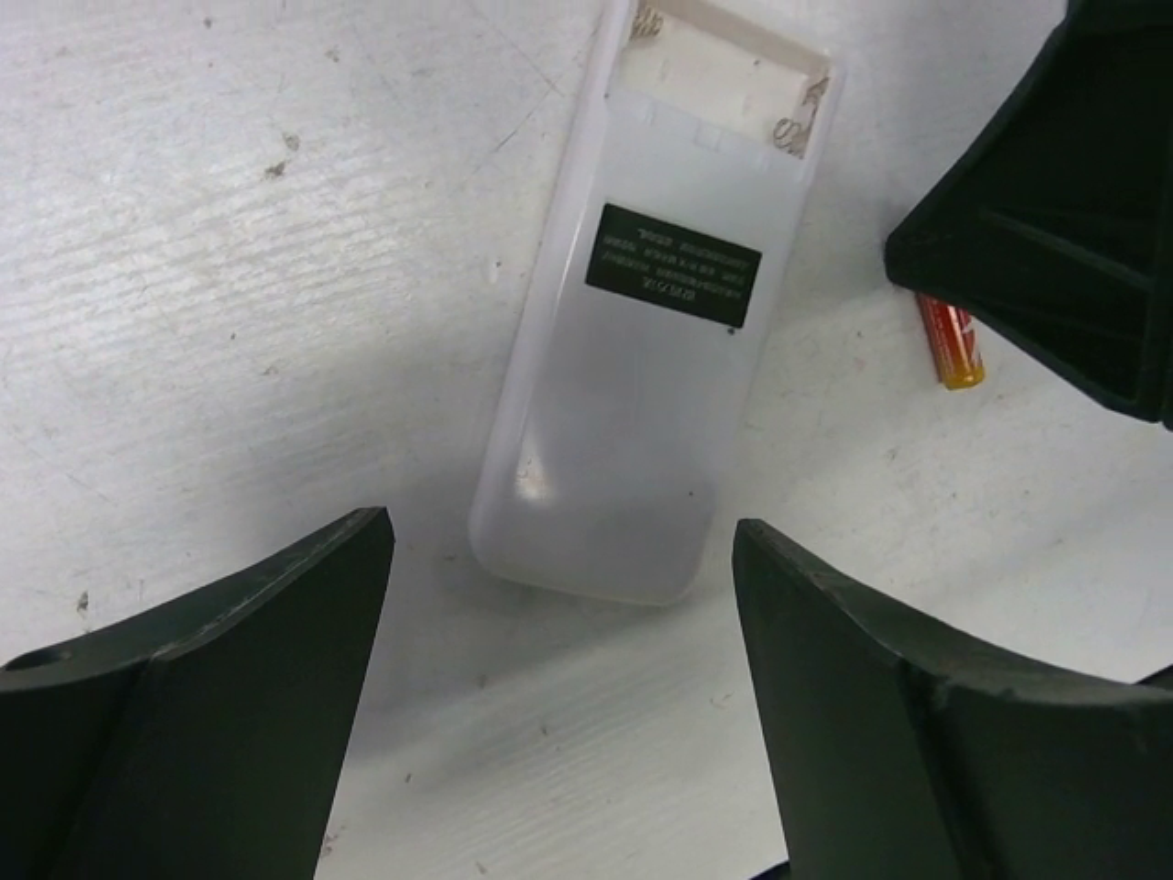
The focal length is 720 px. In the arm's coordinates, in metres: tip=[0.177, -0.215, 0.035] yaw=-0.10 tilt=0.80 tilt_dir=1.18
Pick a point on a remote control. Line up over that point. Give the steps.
Remote control: at (624, 349)
Spot straight below the gripper: (546, 519)
Gap right in the picture ≈ 0.015 m
Gap up in the picture ≈ 0.037 m
Picture right, in the arm's axes = (cos(yaw), sin(yaw)) = (cos(-0.10), sin(-0.10)) = (0.995, -0.100)
Picture up, in the arm's axes = (-sin(yaw), cos(yaw)) = (0.100, 0.995)
Move = gap right · picture right + gap up · picture up = 0.015 · (0.995, -0.100) + 0.037 · (0.100, 0.995) = (0.019, 0.035) m
New position = tip + move = (0.177, -0.215) + (0.019, 0.035) = (0.196, -0.180) m
Length of the move = √(0.019² + 0.035²) = 0.040 m
Already lined up (within 0.02 m)? 0.040 ≥ 0.02, so no
